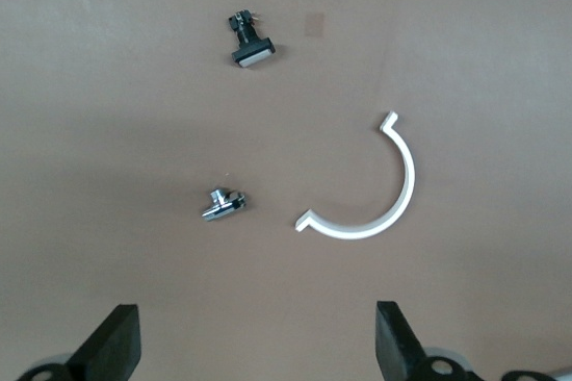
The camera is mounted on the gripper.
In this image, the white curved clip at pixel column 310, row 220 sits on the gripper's right.
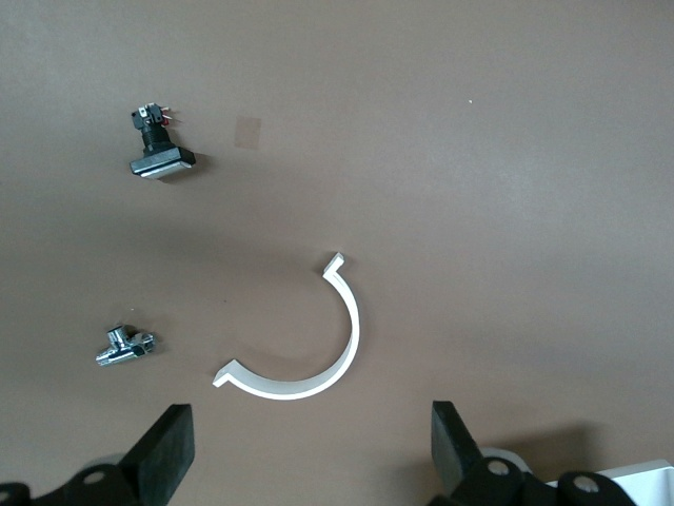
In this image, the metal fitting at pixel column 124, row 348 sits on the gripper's left.
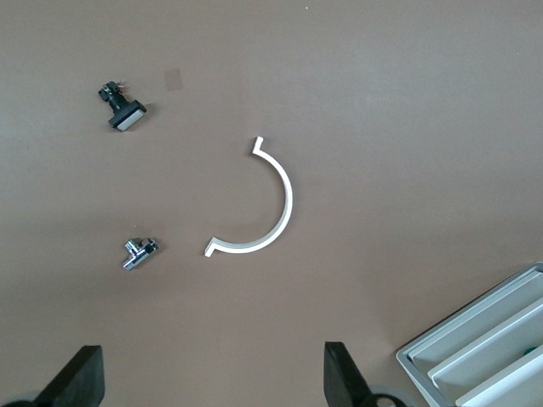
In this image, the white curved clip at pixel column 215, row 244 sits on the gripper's left.
